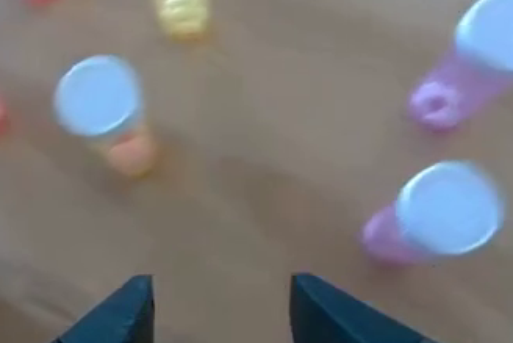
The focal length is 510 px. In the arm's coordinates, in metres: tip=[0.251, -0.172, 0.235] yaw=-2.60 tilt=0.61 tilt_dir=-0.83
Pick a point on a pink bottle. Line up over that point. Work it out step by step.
Pink bottle: pixel (507, 35)
Where the gripper would land: (241, 310)
Error right in the image: about 0.085 m
Error up in the image: about 0.081 m
Image right, in the arm's axes = (cos(yaw), sin(yaw)) = (cos(-2.60), sin(-2.60)) = (-0.857, -0.516)
Image up, in the arm's axes = (-sin(yaw), cos(yaw)) = (0.516, -0.857)
Move = error right * image right + error up * image up = 0.085 * (-0.857, -0.516) + 0.081 * (0.516, -0.857) = (-0.031, -0.113) m
New position = tip + move = (0.251, -0.172) + (-0.031, -0.113) = (0.220, -0.285) m
Length of the move = sqrt((-0.031)^2 + (-0.113)^2) = 0.117 m
Lined up to begin with (within 0.02 m)? 0.117 >= 0.02, so no
